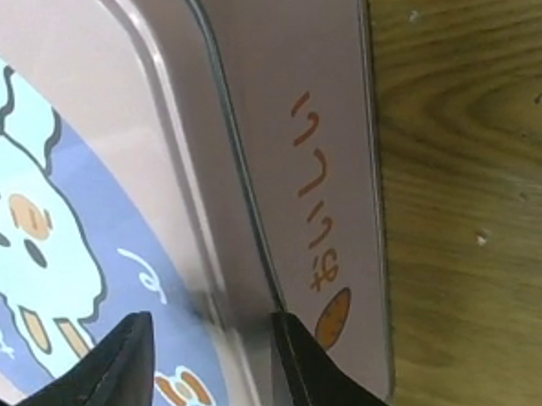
The z-distance from the camera to the surface at <314, 277> is 0.173 meters.
The range from the camera to the pink tin seen at <330, 66> is 0.158 meters.
The image puts the surface at <401, 19> at a depth of 0.162 meters.
The image puts the surface at <486, 330> at a depth of 0.191 meters.
